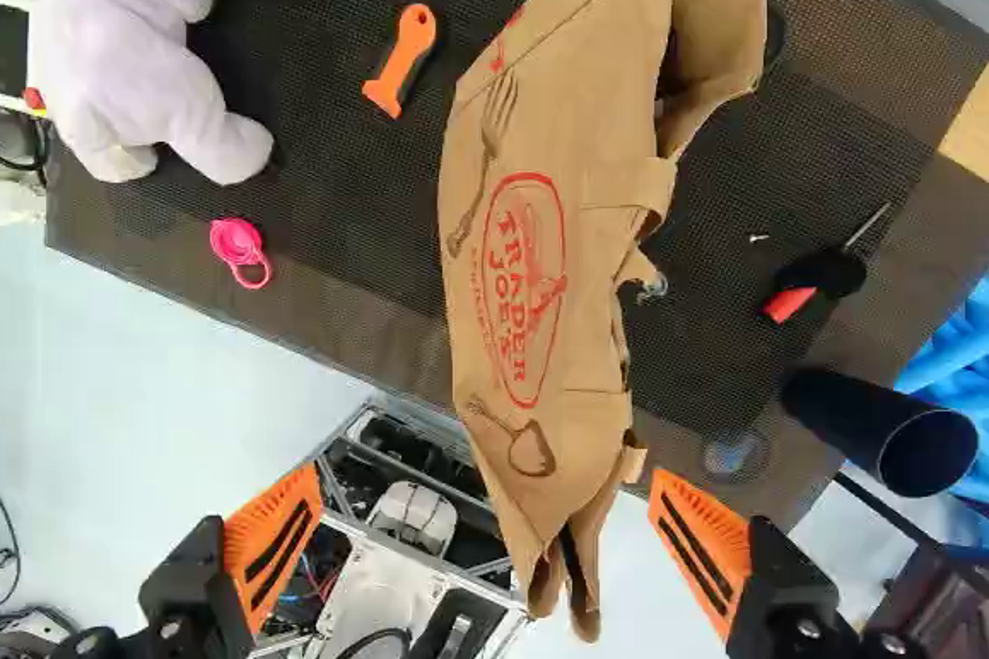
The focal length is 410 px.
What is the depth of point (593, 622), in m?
0.238
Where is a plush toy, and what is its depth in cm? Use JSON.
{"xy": [137, 67], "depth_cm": 34.8}
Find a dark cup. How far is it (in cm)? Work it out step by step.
Location: (846, 412)
Endpoints: (863, 469), (890, 389)
Size in pixels = sqrt((890 - 863)**2 + (469 - 389)**2) = 84 px
Physical size ~ 8.2 cm
Depth = focal length * physical size / size in pixels = 410 * 8.2 / 84 = 40.0 cm
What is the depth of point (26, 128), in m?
0.639
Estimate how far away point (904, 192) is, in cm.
43.1
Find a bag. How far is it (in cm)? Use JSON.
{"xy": [504, 323], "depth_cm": 38.5}
